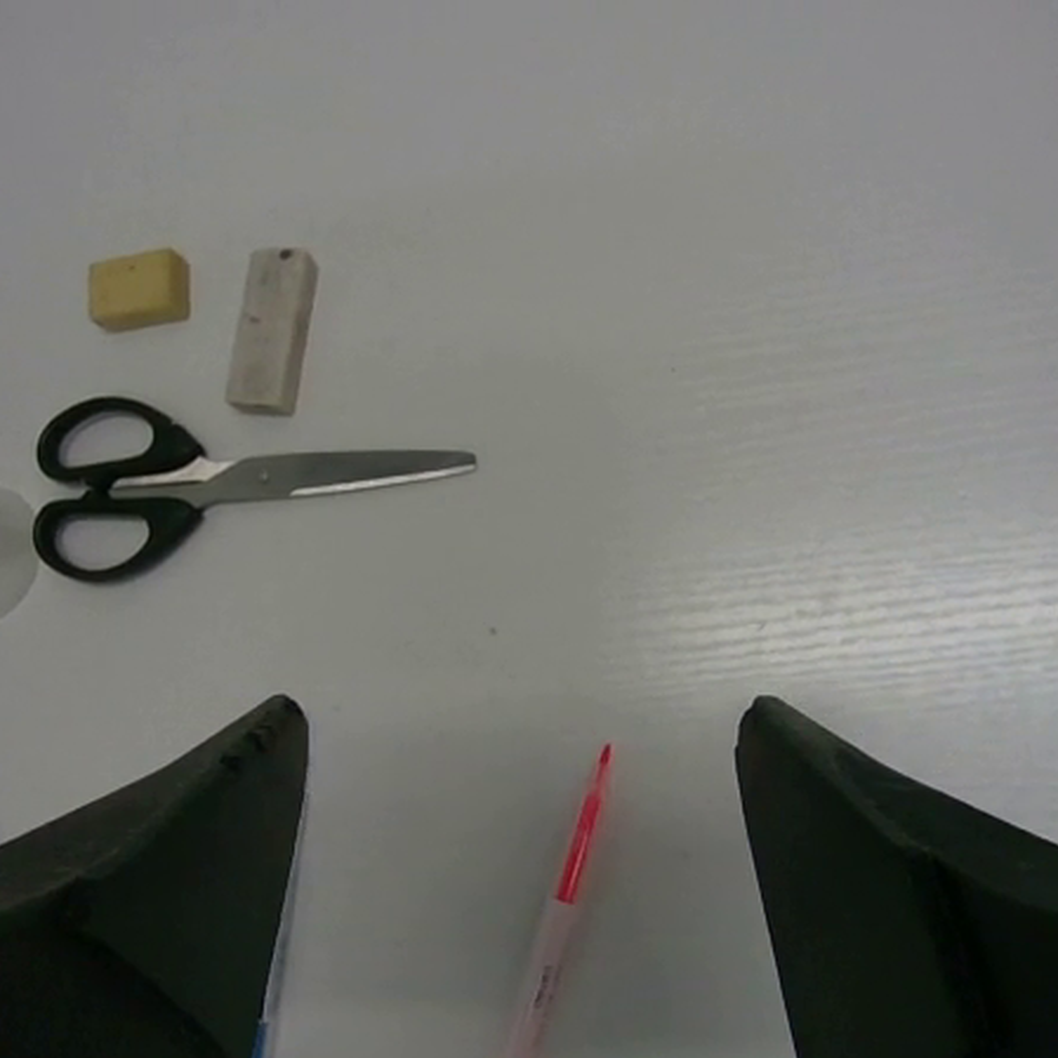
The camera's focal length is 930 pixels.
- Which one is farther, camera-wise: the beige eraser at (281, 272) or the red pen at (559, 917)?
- The beige eraser.
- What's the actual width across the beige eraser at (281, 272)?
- Around 2.3 cm.
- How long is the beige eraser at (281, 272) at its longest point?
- Around 5.5 cm.
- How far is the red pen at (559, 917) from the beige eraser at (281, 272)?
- Around 22.0 cm.
